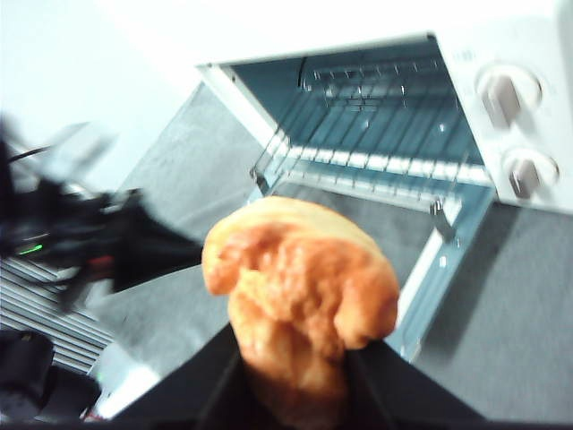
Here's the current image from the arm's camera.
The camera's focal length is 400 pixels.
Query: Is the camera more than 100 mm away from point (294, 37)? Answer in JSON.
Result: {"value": true}
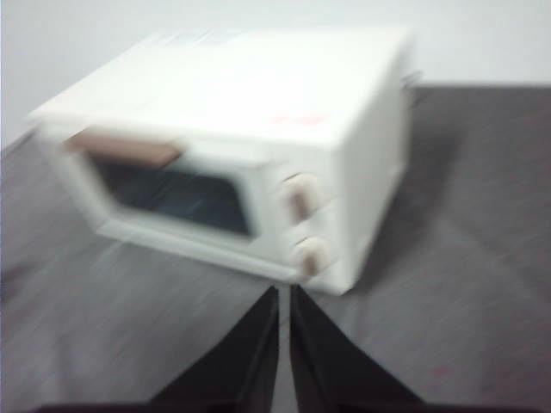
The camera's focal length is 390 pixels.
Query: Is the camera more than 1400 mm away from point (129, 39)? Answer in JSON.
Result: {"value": false}
